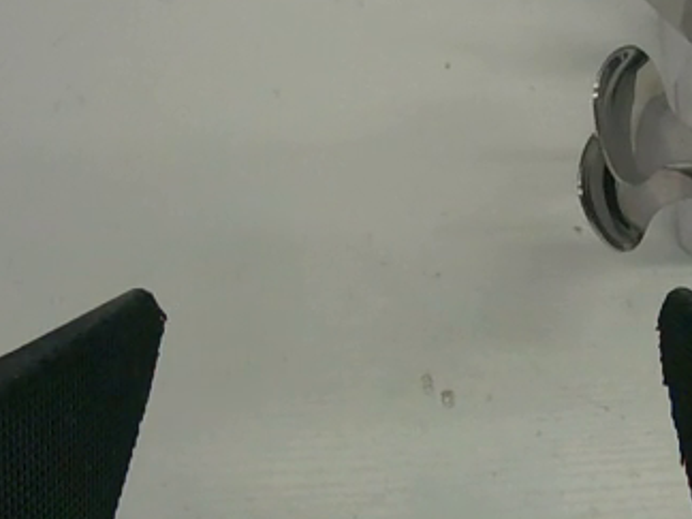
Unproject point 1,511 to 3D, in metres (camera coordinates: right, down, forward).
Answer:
(-0.042, 0.031, 0.108)

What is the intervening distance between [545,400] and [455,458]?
46 mm

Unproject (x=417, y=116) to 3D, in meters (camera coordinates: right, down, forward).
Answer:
(0.036, -0.072, 0.415)

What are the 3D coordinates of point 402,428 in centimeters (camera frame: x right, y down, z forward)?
(2.5, 7.3, 36.8)

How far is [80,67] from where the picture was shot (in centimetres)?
45.9

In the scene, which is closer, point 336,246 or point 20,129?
point 336,246

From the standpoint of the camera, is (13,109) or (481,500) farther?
(13,109)

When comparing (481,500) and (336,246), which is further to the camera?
(336,246)

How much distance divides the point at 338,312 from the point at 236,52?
15.6 cm

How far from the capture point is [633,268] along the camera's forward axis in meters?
0.37

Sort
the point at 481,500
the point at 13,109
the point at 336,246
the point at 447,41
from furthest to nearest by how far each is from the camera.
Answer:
1. the point at 13,109
2. the point at 447,41
3. the point at 336,246
4. the point at 481,500

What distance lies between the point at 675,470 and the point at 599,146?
175 millimetres

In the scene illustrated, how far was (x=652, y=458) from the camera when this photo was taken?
0.34m

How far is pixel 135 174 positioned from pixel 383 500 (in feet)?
0.67

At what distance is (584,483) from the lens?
1.136 ft

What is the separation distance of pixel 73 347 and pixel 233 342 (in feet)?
0.88

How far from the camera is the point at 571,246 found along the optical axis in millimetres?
379

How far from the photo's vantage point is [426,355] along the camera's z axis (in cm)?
37.6

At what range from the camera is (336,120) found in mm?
422

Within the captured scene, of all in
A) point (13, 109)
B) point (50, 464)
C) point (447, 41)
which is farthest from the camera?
point (13, 109)

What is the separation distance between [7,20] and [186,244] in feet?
0.59

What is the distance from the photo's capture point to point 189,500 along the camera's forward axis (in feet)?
1.23

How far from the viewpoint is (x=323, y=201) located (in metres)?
0.41
